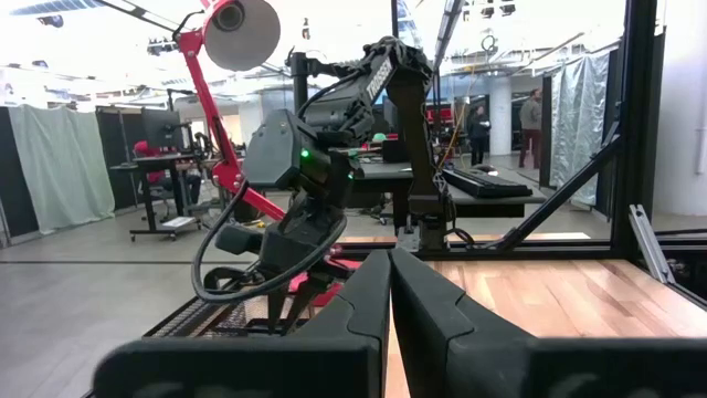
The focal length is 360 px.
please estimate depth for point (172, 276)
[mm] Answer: Approximately 2459 millimeters.
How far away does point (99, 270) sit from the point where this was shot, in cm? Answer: Approximately 267.4 centimeters.
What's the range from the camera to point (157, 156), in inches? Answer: Approximately 146.0 inches.
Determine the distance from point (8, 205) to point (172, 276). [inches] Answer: Approximately 92.5 inches.
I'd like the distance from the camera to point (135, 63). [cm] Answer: Approximately 423.0 centimeters.
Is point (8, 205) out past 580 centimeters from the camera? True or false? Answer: False.
